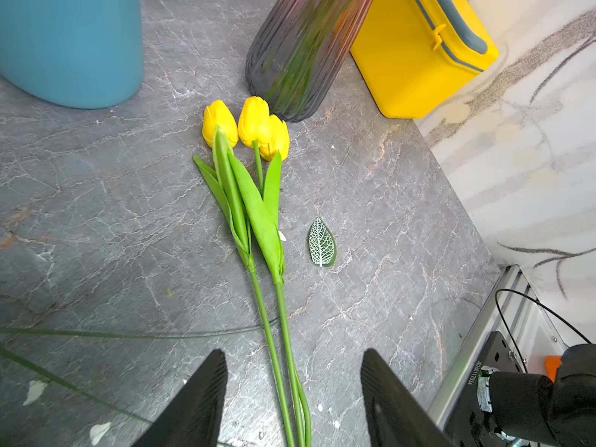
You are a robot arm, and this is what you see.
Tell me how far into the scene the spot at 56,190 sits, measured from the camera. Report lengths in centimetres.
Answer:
16.8 cm
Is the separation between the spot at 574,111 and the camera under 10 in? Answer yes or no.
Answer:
no
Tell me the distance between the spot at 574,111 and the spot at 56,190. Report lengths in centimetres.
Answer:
68.4 cm
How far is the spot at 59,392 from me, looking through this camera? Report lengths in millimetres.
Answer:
138 mm
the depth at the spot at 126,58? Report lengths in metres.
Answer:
0.181 m
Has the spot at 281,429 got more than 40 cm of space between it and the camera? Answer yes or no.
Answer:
no
